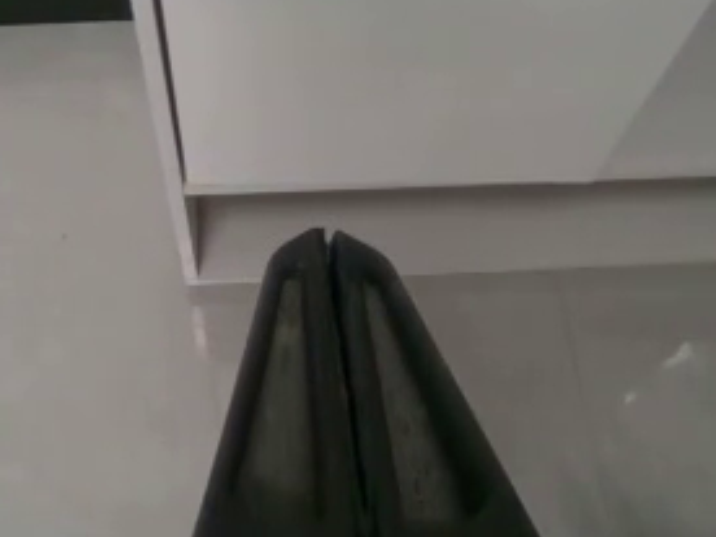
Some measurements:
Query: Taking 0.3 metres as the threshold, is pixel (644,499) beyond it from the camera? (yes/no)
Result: Yes
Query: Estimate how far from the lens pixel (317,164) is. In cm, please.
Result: It's roughly 46.0 centimetres from the lens.
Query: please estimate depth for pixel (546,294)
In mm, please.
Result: About 617 millimetres.
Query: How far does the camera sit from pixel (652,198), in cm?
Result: Somewhere near 64.1 centimetres.
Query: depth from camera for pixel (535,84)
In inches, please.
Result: It's 16.6 inches away.
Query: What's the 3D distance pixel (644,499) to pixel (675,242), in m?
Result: approx 0.185 metres
